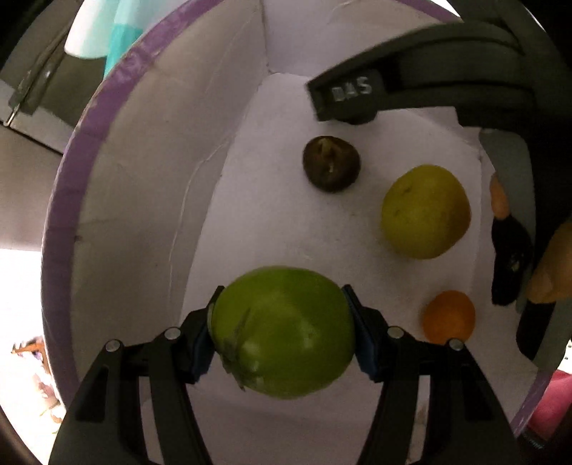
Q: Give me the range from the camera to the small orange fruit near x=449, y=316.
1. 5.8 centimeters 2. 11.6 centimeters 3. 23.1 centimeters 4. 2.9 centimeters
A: 2.
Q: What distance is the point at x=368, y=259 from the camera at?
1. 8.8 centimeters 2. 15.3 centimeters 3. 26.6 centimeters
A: 2.
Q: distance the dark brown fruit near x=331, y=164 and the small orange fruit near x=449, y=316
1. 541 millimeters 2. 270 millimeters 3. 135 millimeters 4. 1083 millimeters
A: 3.
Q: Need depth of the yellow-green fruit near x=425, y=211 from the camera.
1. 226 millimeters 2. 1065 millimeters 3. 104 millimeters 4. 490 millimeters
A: 3.
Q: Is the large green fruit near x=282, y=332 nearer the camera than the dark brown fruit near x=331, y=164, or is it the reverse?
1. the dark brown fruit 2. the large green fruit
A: 2.
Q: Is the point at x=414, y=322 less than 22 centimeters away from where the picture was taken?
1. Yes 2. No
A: 1.
